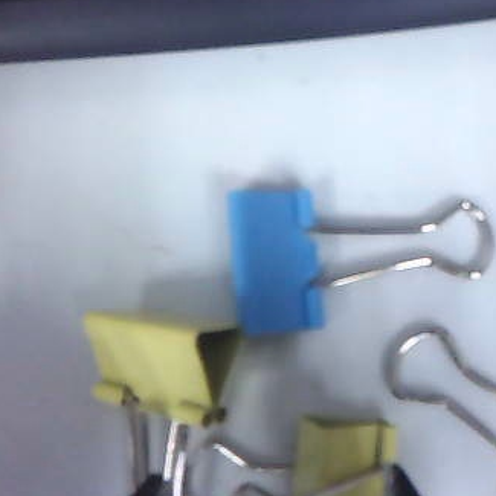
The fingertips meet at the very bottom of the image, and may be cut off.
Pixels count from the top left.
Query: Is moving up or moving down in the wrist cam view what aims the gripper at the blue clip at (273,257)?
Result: Up from the camera's view.
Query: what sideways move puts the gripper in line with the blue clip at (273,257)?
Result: For the blue clip at (273,257): 0.004 meters to the left.
